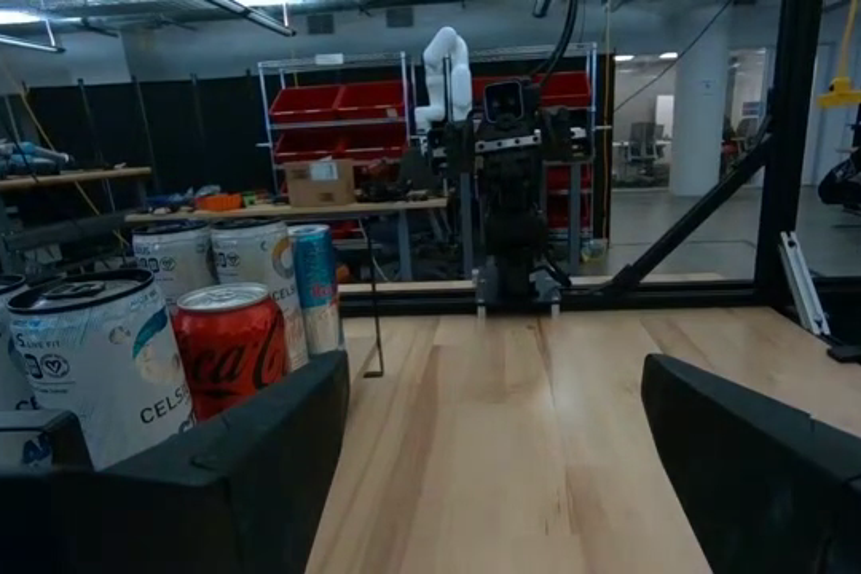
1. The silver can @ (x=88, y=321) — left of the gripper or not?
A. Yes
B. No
A. Yes
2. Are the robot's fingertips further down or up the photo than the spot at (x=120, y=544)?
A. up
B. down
A. up
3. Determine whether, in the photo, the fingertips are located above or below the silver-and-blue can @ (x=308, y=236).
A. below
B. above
A. below
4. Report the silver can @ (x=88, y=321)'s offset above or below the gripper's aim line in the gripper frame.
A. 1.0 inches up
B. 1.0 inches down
B. 1.0 inches down
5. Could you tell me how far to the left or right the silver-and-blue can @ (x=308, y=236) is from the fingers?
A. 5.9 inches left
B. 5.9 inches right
A. 5.9 inches left
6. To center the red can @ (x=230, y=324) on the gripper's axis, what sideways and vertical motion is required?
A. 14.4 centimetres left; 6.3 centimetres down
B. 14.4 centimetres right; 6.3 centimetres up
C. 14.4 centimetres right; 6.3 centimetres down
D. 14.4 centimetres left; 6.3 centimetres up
A. 14.4 centimetres left; 6.3 centimetres down
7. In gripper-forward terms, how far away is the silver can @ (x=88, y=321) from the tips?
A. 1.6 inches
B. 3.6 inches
B. 3.6 inches
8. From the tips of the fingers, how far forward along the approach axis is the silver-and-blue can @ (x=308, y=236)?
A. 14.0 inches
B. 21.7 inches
A. 14.0 inches
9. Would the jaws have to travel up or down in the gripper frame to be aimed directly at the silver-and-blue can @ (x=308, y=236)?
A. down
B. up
A. down
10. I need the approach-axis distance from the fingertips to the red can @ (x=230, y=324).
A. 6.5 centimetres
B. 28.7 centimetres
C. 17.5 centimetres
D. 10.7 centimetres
C. 17.5 centimetres
